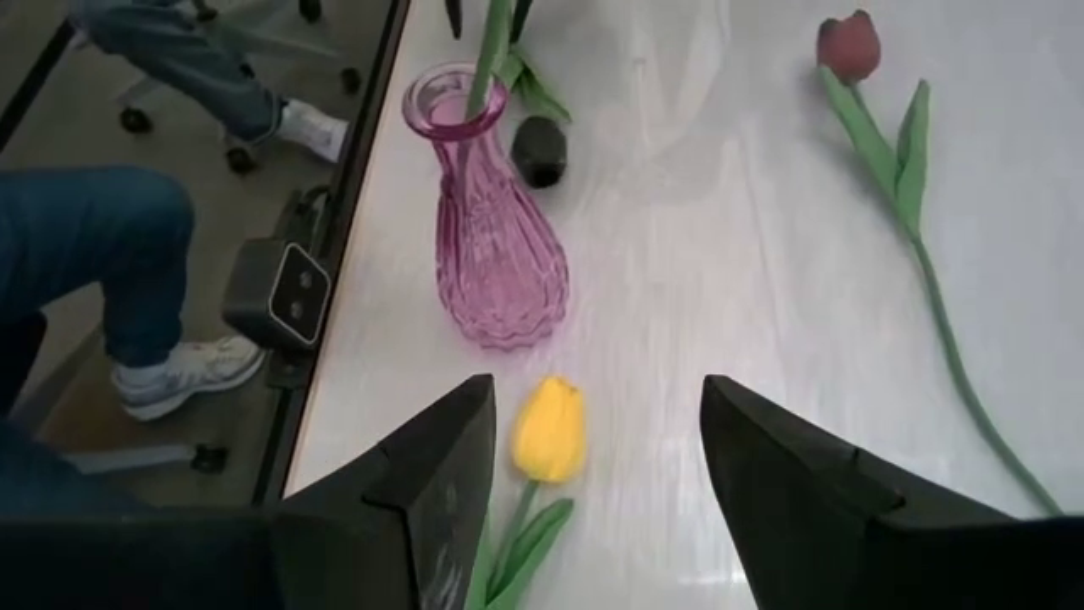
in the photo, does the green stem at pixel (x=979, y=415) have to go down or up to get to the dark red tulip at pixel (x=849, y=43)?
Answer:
up
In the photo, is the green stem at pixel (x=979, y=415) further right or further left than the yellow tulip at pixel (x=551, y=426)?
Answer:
right
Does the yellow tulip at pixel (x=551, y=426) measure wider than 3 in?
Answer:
no
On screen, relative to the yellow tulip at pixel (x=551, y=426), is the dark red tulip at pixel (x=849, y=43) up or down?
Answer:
up
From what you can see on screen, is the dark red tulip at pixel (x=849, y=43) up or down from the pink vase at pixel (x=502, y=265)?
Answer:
up
